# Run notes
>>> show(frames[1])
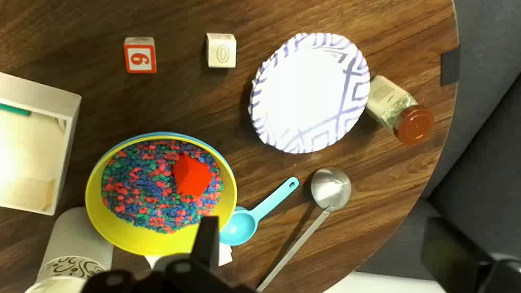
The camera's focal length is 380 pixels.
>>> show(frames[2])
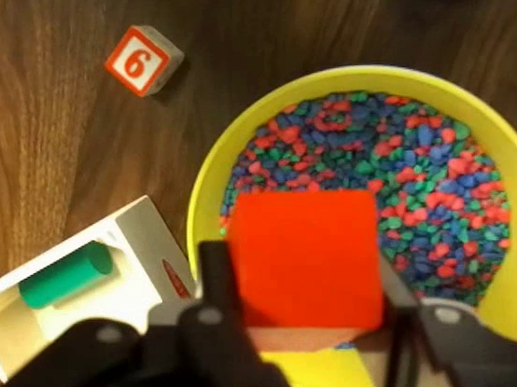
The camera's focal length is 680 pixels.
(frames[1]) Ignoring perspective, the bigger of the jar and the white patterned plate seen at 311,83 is the white patterned plate.
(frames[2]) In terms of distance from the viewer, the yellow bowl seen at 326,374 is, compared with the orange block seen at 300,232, farther.
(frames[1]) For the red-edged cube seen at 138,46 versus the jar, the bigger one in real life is the jar.
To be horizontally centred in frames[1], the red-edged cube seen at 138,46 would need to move right.
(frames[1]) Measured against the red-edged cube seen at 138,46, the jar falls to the right in the image.
